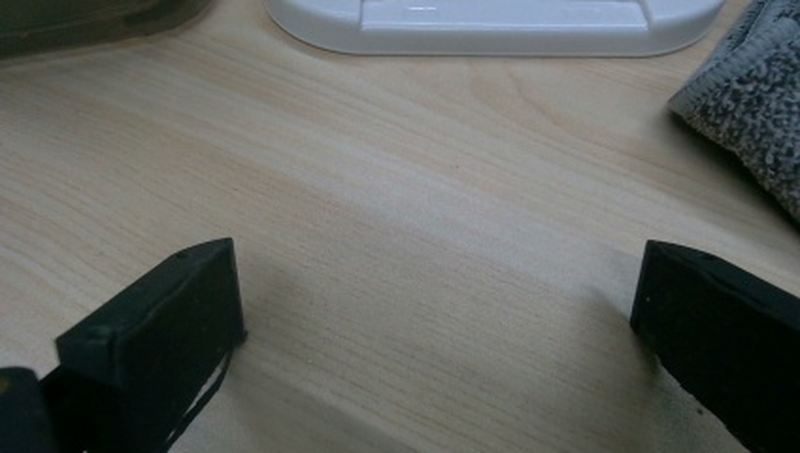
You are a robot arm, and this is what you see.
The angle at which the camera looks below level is 63°.
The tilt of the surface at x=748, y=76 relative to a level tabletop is 45°.
